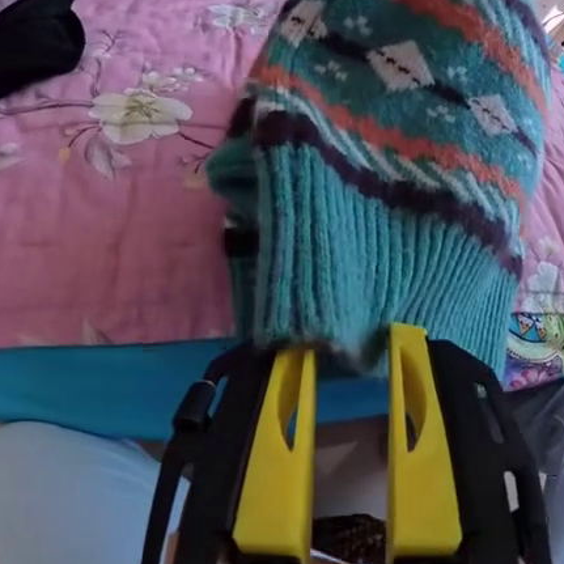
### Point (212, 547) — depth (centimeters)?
5.7 cm

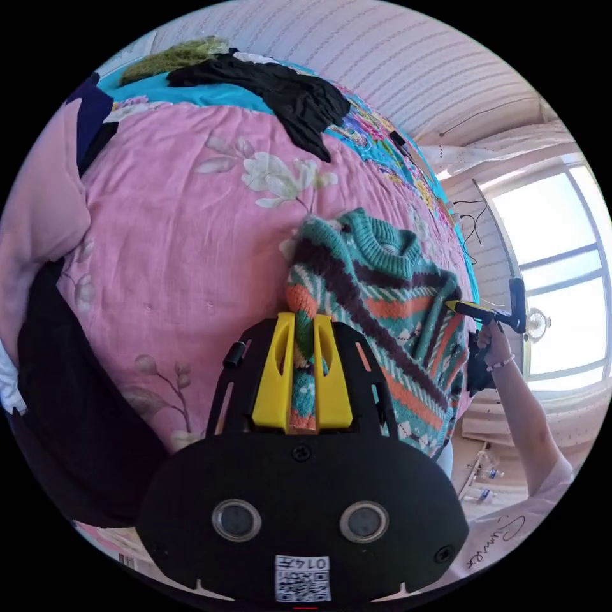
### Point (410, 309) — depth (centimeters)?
32.6 cm

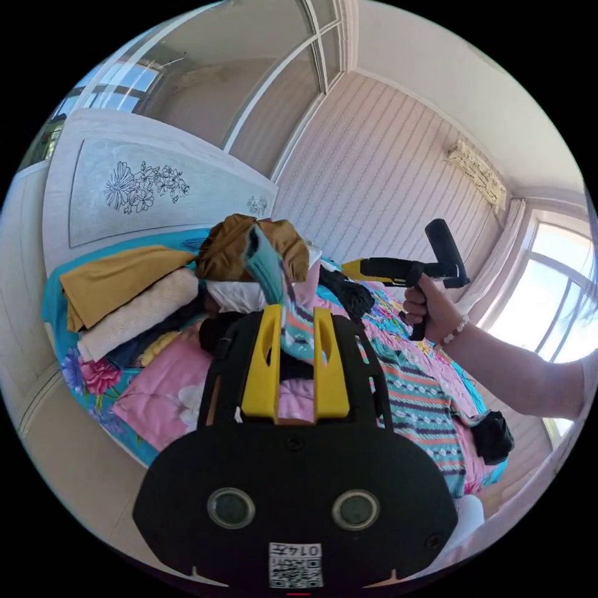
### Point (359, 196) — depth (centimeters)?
193.3 cm

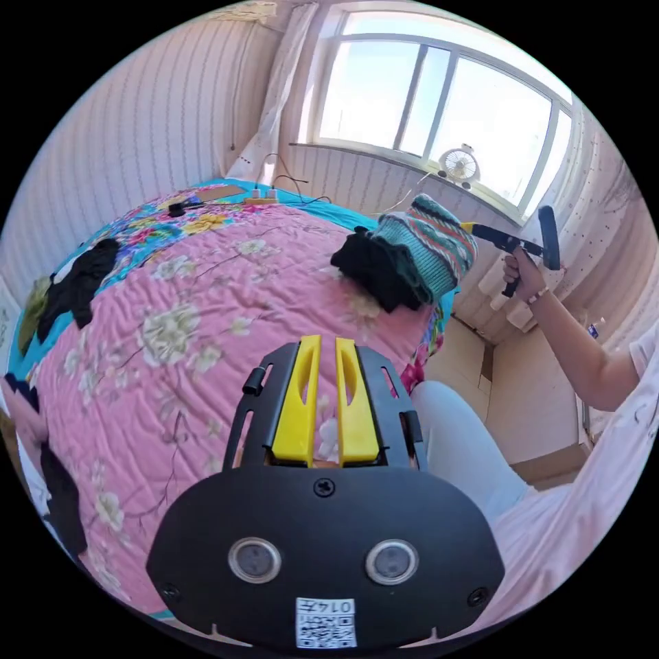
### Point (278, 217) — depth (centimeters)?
88.0 cm

